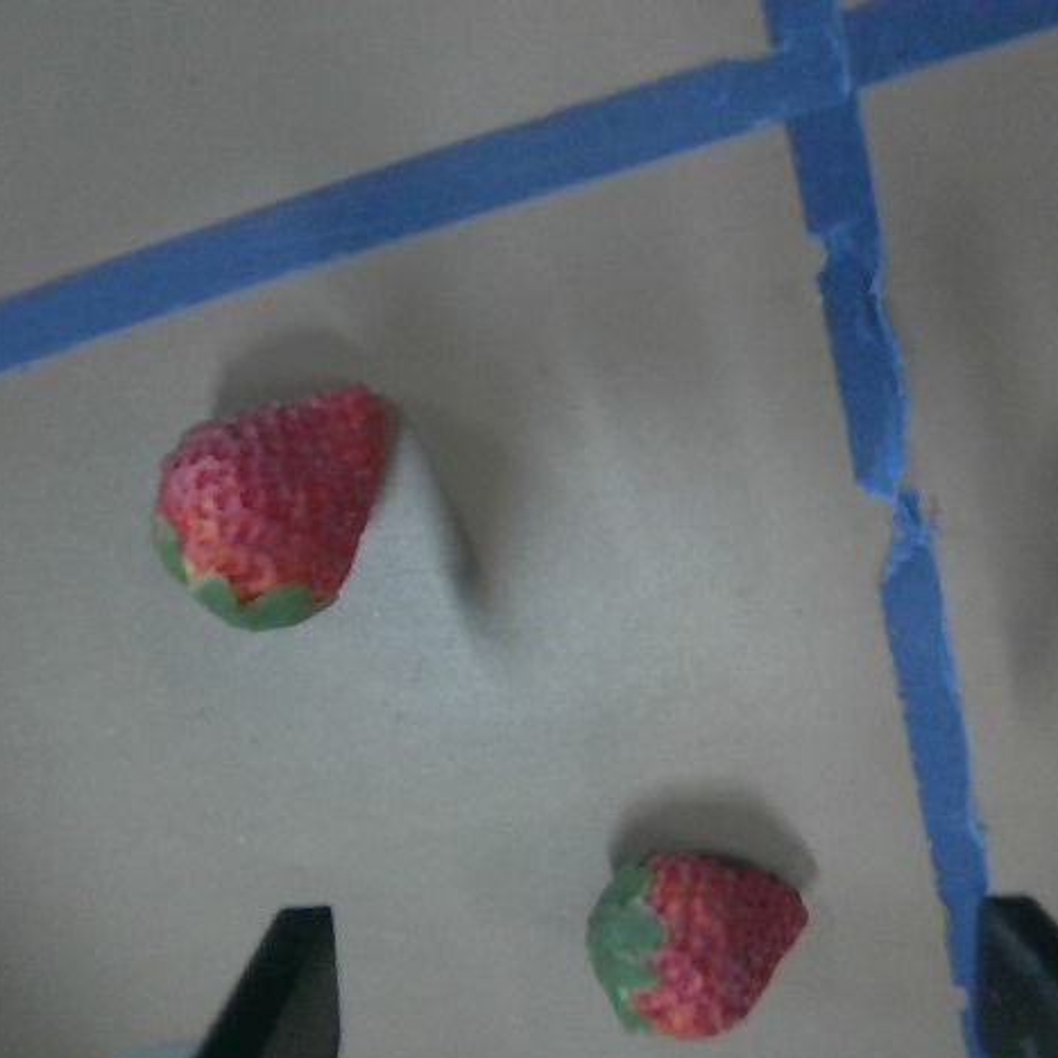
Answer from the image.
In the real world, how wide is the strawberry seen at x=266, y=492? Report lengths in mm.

31 mm.

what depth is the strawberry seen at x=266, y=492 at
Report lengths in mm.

144 mm.

